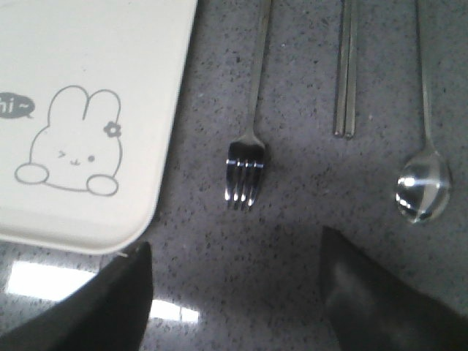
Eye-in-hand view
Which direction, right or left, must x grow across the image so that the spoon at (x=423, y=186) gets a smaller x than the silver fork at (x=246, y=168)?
left
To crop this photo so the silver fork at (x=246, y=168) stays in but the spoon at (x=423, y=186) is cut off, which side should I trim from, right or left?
right
